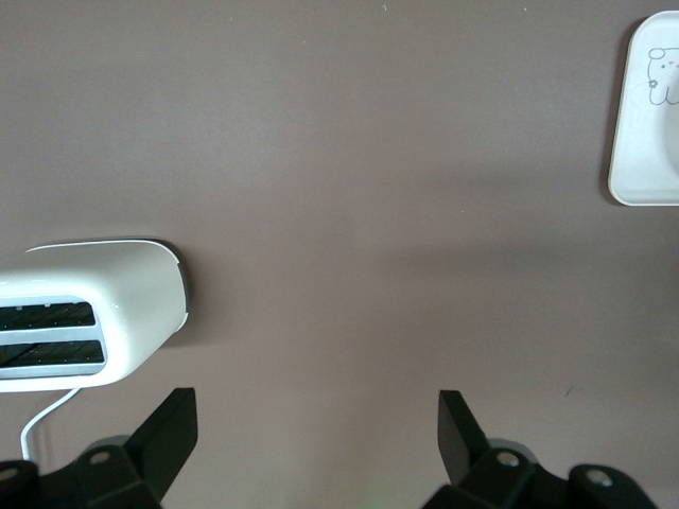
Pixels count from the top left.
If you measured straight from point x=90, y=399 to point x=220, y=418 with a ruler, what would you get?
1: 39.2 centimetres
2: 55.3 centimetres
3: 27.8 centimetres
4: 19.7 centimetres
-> 4
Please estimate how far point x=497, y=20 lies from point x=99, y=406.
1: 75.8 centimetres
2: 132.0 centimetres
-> 1
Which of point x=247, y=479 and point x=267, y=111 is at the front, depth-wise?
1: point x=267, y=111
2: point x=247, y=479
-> 1
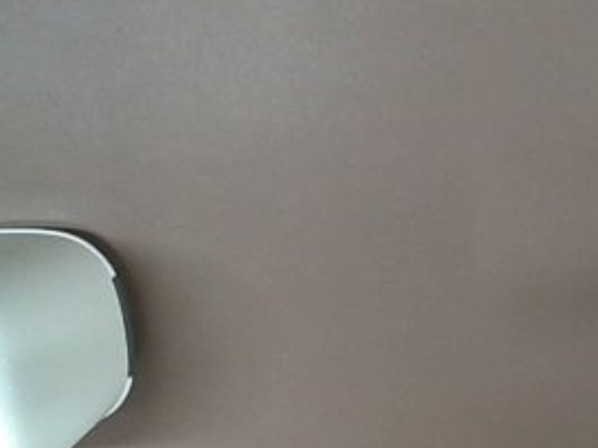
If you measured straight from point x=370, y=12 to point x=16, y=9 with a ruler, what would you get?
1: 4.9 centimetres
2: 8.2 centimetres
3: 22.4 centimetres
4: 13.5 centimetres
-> 3
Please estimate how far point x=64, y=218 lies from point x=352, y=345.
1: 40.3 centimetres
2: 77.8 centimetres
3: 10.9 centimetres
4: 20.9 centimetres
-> 4
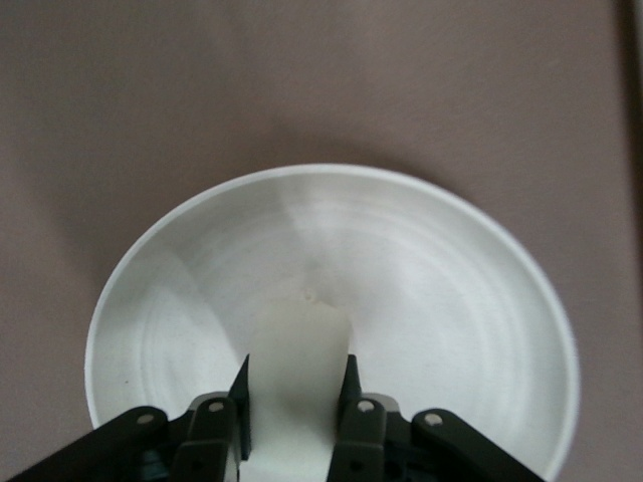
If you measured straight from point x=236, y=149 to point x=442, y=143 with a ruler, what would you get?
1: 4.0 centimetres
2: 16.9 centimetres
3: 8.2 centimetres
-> 3
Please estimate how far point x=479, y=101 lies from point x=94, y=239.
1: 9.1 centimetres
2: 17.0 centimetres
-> 2
